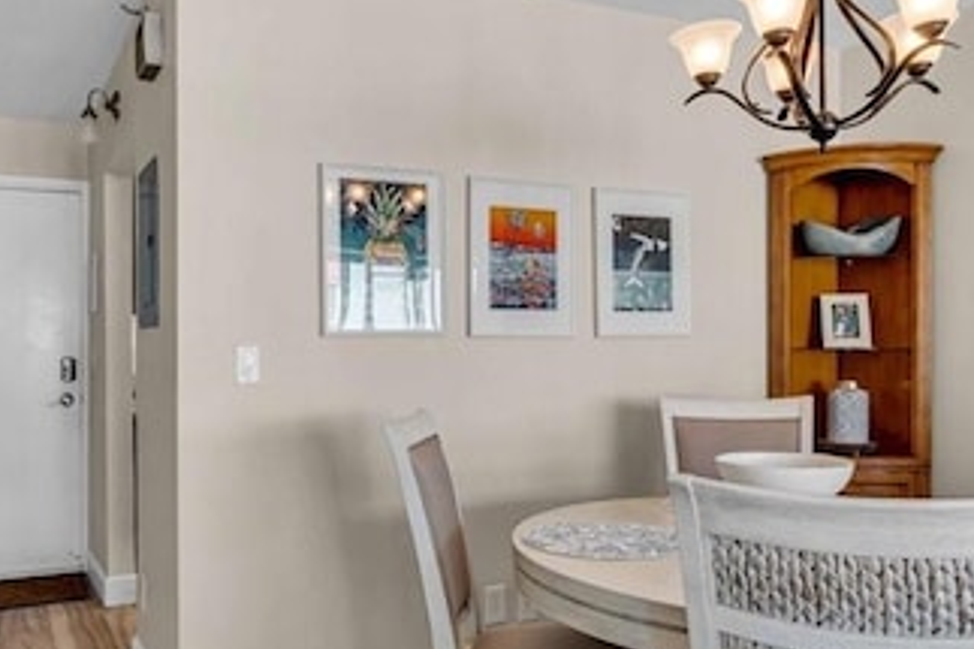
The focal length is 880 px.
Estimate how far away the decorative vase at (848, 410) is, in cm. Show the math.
Edge pixels: (849, 380), (847, 448)
Actual size ≈ 24.6 cm
Apparent size = √((849 - 847)² + (448 - 380)²) = 68 px
Distance = focal length × actual size / apparent size = 880 × 24.6 / 68 = 318.4 cm
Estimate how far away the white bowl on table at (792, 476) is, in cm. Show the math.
Edge pixels: (714, 462), (853, 477)
Actual size ≈ 29.8 cm
Apparent size = √((853 - 714)² + (477 - 462)²) = 140 px
Distance = focal length × actual size / apparent size = 880 × 29.8 / 140 = 187.3 cm
